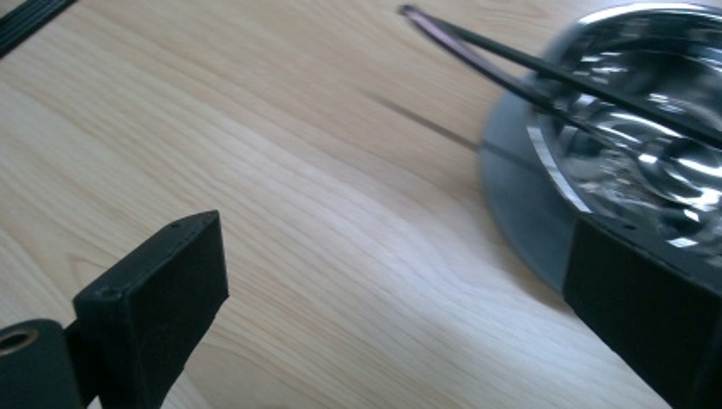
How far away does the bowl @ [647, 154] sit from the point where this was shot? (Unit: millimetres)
177 mm
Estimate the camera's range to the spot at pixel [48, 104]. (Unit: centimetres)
23.1 cm
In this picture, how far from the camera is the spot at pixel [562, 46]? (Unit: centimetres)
16.4 cm
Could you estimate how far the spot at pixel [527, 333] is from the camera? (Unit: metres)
0.164 m
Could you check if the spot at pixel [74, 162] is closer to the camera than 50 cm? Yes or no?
Yes
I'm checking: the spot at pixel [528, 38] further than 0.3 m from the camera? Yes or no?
No
